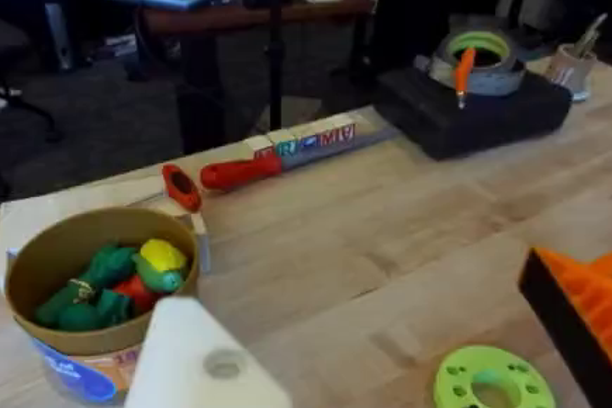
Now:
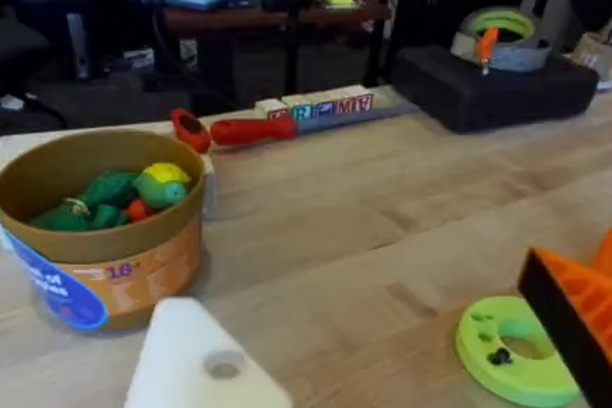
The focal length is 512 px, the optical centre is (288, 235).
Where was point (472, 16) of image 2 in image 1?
[449, 37]
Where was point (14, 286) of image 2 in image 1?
[28, 355]
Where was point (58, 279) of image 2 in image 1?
[71, 366]
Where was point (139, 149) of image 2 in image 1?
[136, 225]
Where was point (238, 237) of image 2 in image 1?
[232, 290]
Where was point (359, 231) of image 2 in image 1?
[344, 277]
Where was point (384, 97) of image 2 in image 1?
[367, 122]
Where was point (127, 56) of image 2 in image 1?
[109, 43]
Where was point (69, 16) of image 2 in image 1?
[48, 6]
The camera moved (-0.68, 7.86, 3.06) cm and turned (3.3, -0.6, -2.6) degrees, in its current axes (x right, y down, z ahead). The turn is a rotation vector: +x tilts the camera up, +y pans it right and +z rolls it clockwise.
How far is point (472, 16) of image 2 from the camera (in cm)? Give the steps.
Same point in image 1: (449, 37)
Lens distortion: small
With the camera's turn undone = (449, 37) rotated by (-3.3, 0.6, 2.6) degrees = (460, 77)
Shift in y = 77 - 16 = 61 px
Pixels from centre = 77 - 235 = -158 px
Depth = (focal length × move down - pixels from centre × move ahead) / shift = (512 × 7.86 - (-158) × 3.06) / 61 = (4024.32 - (-483.48)) / 61 = 4507.8 / 61 = 73.9 cm
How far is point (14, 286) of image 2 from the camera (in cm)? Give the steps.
Same point in image 1: (28, 355)
Lens distortion: small
With the camera's turn undone = (28, 355) rotated by (-3.3, 0.6, 2.6) degrees = (25, 374)
Shift in y = 374 - 286 = 88 px
Pixels from centre = 374 - 235 = 139 px
Depth = (focal length × move down - pixels from centre × move ahead) / shift = (512 × 7.86 - 139 × 3.06) / 88 = (4024.32 - 425.34) / 88 = 3598.98 / 88 = 40.9 cm
